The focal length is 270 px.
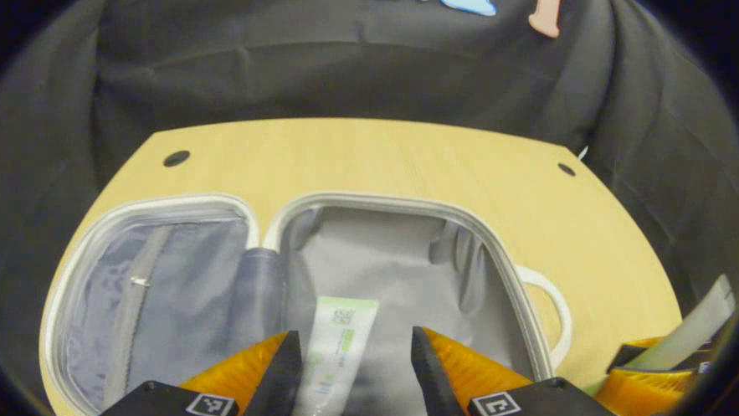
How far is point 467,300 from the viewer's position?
0.821 ft

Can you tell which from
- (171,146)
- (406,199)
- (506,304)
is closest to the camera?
(506,304)

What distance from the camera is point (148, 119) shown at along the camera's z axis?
62.2 centimetres

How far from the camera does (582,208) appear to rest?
44.3 cm

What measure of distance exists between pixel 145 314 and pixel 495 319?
0.34 metres

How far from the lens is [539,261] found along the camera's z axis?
31.5cm

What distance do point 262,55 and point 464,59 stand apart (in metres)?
0.57

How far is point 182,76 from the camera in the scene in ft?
1.86

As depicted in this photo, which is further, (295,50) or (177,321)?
(295,50)

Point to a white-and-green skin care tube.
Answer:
(335, 362)

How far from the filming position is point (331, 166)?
435 millimetres

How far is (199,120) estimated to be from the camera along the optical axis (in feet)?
2.18

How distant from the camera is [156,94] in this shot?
57.7 centimetres

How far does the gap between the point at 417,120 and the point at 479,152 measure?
264 millimetres

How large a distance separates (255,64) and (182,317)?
726 mm

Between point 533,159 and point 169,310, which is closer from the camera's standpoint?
point 169,310

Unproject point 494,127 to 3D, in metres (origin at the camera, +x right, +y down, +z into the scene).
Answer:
(0.400, -0.296, 0.749)

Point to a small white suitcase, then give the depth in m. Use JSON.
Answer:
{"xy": [406, 208], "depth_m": 0.263}

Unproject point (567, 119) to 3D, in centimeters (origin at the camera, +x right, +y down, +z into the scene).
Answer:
(72.8, -38.0, 71.6)
